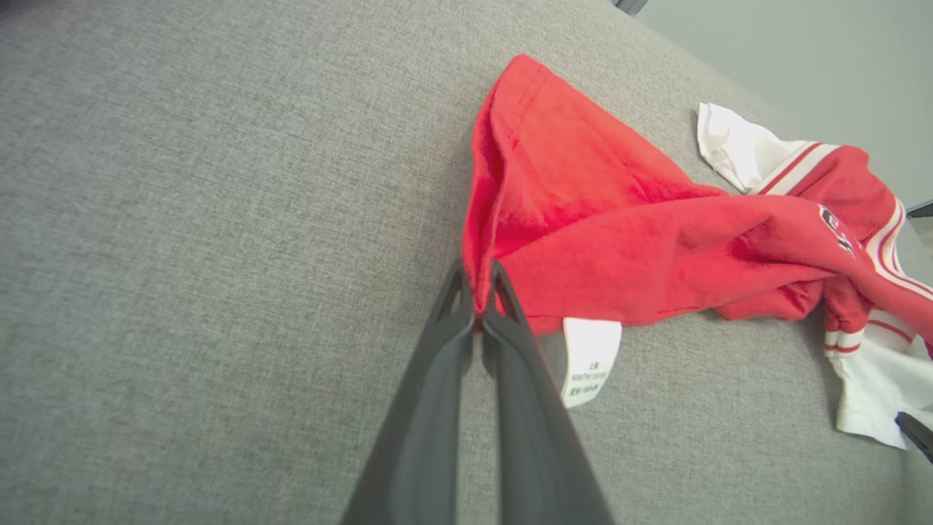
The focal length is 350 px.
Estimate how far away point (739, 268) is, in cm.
17.1
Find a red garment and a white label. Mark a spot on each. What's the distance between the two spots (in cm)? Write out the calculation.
Red garment: pixel (627, 245), depth ≈ 13.7 cm
White label: pixel (591, 336), depth ≈ 12.9 cm
Gap across the image ≈ 3.7 cm
Depth gap = 13.7 - 12.9 = 0.8 cm
Distance = sqrt(gap across the image^2 + depth gap^2) = sqrt(3.7^2 + 0.8^2) = 3.8 cm
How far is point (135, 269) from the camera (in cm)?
10.6
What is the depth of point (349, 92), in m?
0.155
